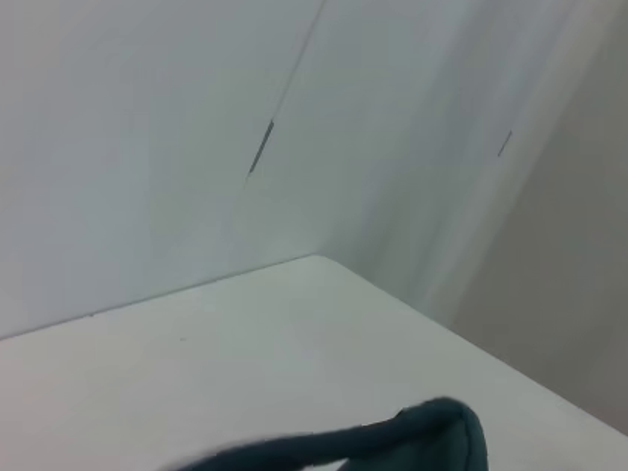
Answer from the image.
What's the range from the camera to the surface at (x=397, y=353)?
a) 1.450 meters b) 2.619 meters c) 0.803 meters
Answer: c) 0.803 meters
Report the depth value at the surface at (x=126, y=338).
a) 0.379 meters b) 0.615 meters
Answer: b) 0.615 meters
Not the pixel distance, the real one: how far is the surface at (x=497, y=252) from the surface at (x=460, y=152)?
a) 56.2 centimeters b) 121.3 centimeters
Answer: a) 56.2 centimeters
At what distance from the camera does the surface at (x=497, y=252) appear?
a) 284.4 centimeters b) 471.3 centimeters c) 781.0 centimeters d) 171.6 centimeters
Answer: d) 171.6 centimeters
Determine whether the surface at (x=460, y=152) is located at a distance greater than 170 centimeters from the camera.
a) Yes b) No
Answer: b) No
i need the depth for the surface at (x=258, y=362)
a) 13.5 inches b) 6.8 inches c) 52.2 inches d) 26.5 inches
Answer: d) 26.5 inches
